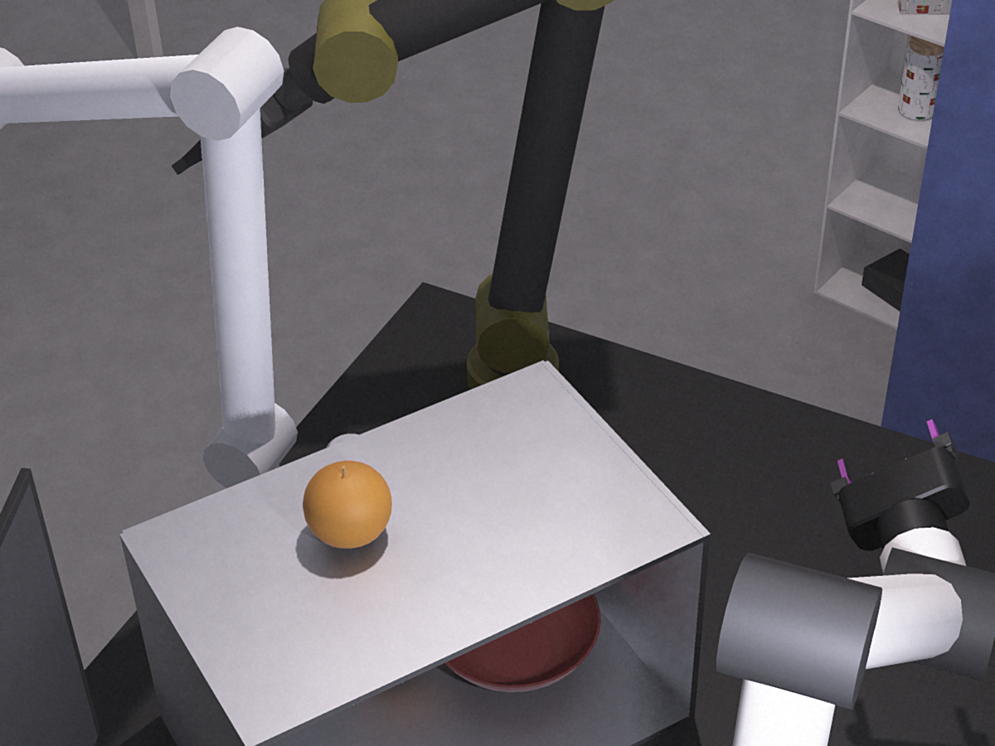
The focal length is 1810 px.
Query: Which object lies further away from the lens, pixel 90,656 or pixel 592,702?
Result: pixel 90,656
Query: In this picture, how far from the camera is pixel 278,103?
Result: 1.97 m
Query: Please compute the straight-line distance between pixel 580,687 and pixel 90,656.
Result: 1.26 m
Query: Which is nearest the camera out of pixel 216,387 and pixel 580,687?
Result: pixel 580,687
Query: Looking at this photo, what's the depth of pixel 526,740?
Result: 1.87 m
